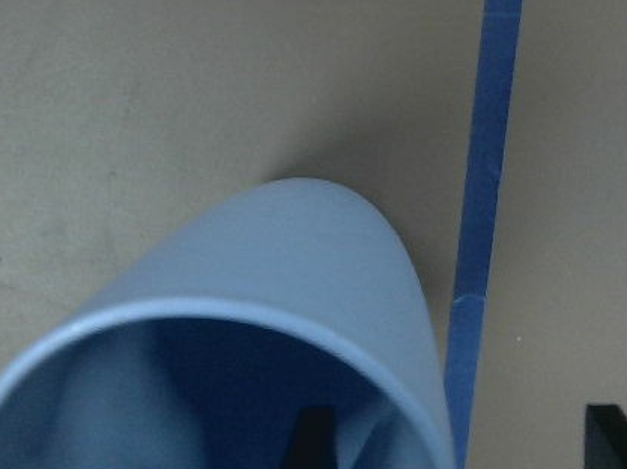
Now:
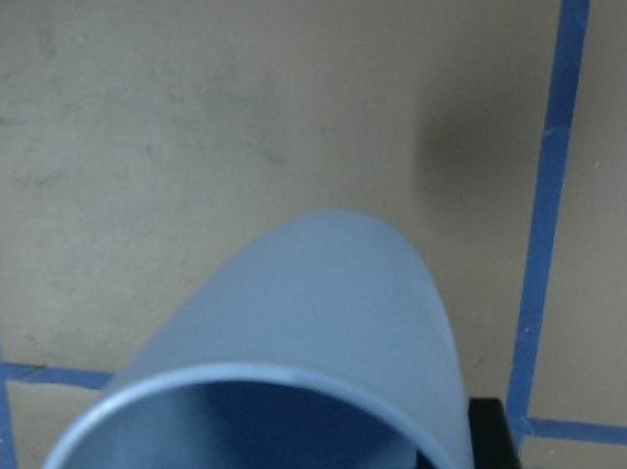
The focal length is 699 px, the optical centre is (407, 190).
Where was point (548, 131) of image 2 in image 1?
[458, 291]
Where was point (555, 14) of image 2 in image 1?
[463, 155]
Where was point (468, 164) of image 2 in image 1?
hidden
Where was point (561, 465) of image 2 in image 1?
out of view
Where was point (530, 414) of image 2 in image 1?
out of view
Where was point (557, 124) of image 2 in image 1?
[469, 283]
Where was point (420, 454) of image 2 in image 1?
on the gripper
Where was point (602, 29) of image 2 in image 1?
[520, 174]
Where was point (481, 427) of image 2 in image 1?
on the gripper
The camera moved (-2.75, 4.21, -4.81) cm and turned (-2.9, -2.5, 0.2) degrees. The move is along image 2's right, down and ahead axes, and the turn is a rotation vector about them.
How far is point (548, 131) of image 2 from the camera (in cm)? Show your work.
Same point in image 1: (458, 291)
Lens distortion: small
Corrected for the turn = (458, 291) rotated by (2.9, 2.5, -0.2) degrees = (489, 255)
Disparity in y = 255 - 131 = 124 px
Pixels from centre = 255 - 190 = 65 px
Depth = (focal length * move down - pixels from centre * move ahead) / disparity = (699 * 4.21 - 65 * (-4.81)) / 124 = (2942.79 - (-312.65)) / 124 = 3255.44 / 124 = 26.3 cm
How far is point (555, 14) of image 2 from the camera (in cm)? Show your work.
Same point in image 1: (463, 155)
Lens distortion: small
Corrected for the turn = (463, 155) rotated by (2.9, 2.5, -0.2) degrees = (494, 119)
Disparity in y = 119 - 14 = 105 px
Pixels from centre = 119 - 190 = -71 px
Depth = (focal length * move down - pixels from centre * move ahead) / disparity = (699 * 4.21 - (-71) * (-4.81)) / 105 = (2942.79 - 341.51) / 105 = 2601.28 / 105 = 24.8 cm
